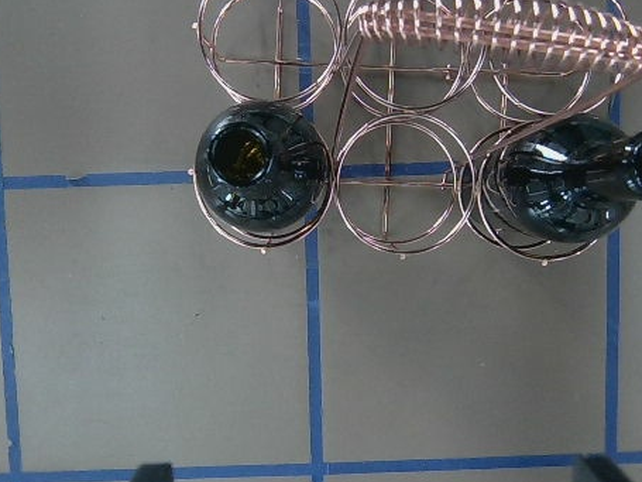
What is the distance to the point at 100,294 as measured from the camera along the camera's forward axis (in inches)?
20.42

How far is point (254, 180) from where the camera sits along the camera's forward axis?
25.4cm

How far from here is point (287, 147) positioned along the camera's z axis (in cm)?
32.1

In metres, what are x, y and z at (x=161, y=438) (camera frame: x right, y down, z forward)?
(-0.129, 0.160, 0.531)

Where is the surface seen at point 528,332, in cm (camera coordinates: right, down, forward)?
(16.5, 7.3, 52.0)

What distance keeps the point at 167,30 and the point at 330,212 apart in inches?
7.40

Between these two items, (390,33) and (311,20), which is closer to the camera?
(390,33)

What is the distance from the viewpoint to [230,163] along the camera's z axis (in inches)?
9.98

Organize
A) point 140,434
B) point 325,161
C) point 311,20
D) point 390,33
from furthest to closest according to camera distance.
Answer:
point 140,434
point 311,20
point 325,161
point 390,33

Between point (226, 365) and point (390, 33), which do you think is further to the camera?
point (226, 365)

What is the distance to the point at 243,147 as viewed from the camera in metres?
0.25

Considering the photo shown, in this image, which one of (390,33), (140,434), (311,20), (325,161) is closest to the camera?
(390,33)

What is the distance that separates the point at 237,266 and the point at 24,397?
203 mm

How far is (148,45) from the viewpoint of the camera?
499mm

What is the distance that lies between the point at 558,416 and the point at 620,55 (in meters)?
0.41

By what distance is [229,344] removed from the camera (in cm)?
52.3

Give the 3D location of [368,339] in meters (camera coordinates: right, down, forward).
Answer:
(0.038, 0.079, 0.521)

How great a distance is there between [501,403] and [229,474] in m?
0.23

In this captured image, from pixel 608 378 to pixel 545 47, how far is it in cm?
41.3

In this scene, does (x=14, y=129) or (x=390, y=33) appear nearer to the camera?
(x=390, y=33)

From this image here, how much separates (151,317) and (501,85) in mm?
328

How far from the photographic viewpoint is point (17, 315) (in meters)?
0.52

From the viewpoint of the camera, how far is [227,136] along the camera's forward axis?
0.827 feet
